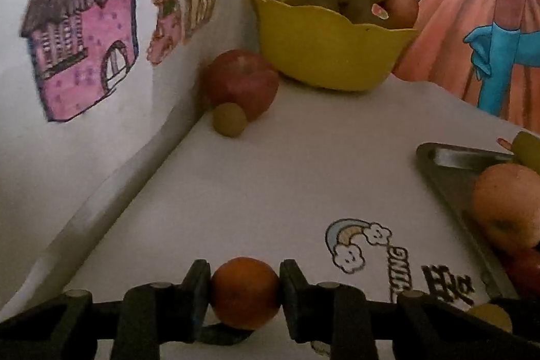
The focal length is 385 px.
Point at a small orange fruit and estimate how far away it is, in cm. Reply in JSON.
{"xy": [244, 299], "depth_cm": 13.6}
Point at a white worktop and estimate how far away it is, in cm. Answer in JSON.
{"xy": [292, 173], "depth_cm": 29.8}
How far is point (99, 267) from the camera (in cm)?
19.3
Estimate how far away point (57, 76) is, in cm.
14.4
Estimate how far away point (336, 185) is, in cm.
29.4
